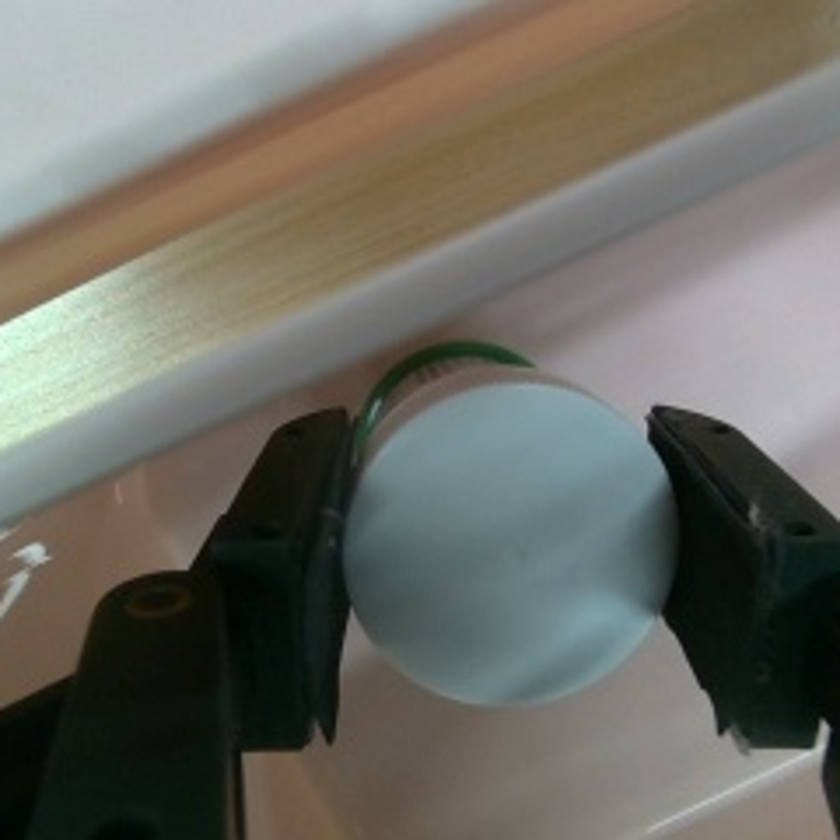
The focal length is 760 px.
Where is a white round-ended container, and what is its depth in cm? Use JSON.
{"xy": [505, 523], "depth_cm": 8.8}
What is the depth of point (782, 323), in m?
0.164
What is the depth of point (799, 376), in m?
0.167
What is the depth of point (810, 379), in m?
0.168
